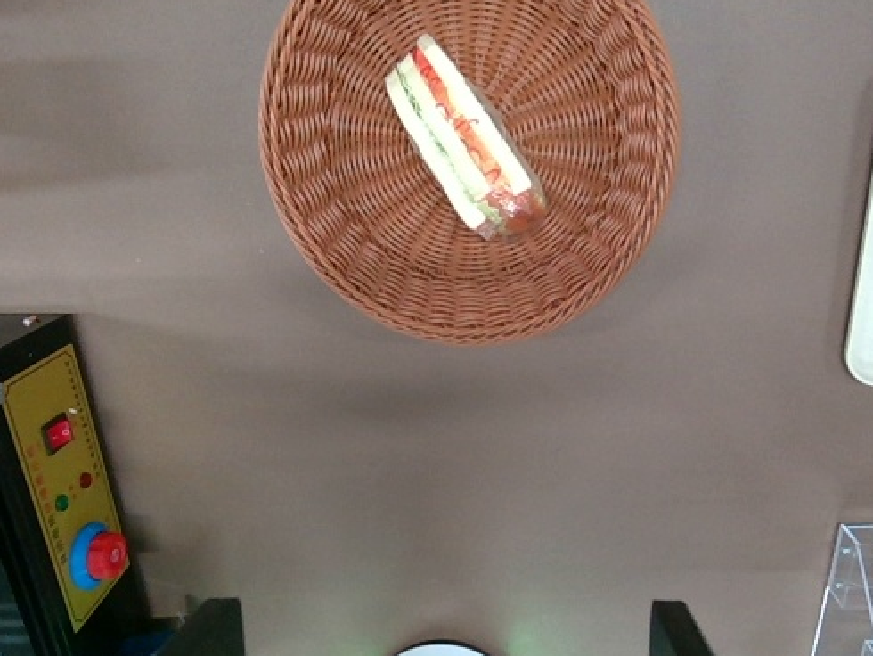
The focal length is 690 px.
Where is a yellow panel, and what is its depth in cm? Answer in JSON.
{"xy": [63, 487], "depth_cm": 57.1}
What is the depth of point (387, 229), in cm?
54.5
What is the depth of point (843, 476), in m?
0.649
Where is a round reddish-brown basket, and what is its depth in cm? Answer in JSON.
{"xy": [339, 220], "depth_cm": 53.4}
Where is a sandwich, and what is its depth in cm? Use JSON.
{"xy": [464, 139], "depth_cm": 44.0}
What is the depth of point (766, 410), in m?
0.622
